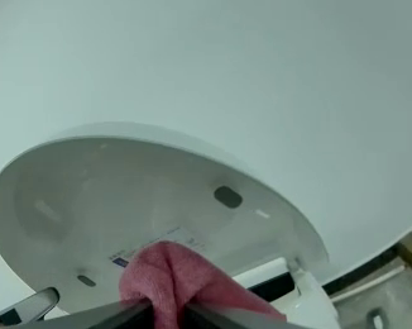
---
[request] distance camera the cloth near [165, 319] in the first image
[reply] 8.0 centimetres
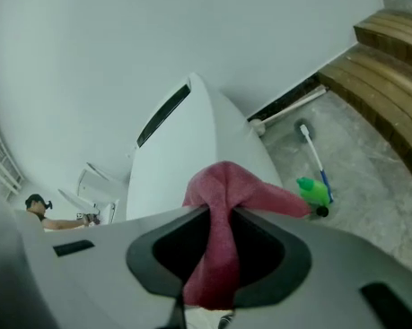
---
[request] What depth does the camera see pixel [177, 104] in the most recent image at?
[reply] 35.3 centimetres
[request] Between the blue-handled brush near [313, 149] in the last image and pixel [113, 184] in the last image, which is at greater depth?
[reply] pixel [113, 184] in the last image
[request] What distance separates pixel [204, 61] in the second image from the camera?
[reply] 48.9 centimetres
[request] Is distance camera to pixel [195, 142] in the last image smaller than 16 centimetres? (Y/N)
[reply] N
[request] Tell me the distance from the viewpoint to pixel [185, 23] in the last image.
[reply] 36.1 centimetres
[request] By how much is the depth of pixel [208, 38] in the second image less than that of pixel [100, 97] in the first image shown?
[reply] 20.6 centimetres
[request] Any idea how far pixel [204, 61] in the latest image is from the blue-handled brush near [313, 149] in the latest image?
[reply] 60.0 centimetres
